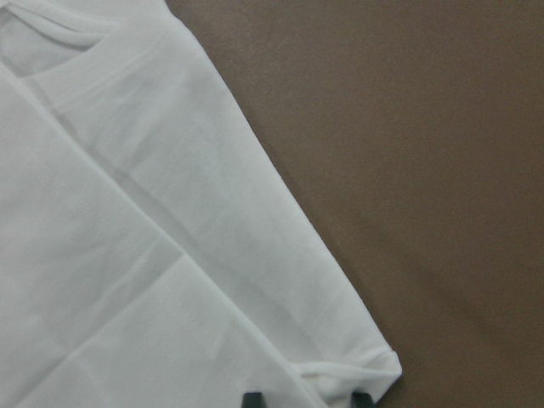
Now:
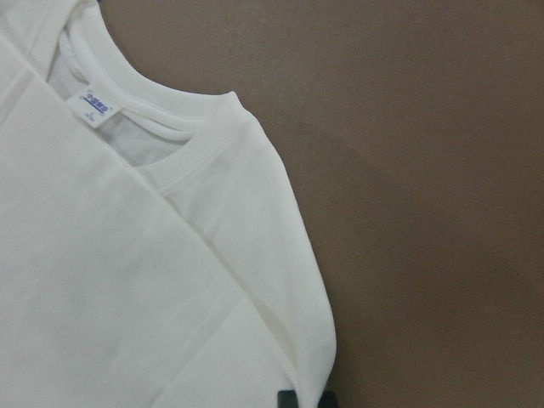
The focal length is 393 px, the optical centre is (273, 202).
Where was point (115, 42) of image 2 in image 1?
out of view
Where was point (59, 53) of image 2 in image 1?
out of view
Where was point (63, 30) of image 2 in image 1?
out of view
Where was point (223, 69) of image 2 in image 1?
out of view
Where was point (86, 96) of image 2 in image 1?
out of view
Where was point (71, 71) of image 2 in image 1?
out of view
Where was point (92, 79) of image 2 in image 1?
out of view
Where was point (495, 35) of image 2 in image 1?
out of view
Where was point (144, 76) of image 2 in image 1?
out of view
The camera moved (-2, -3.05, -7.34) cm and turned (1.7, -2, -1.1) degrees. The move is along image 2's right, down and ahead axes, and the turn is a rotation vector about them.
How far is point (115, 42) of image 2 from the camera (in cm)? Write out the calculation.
In image 1: out of view, so can't triangulate
Depth by eye ≈ 29.5 cm
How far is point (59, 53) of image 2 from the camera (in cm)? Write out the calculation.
In image 1: out of view, so can't triangulate
Depth by eye ≈ 29.6 cm
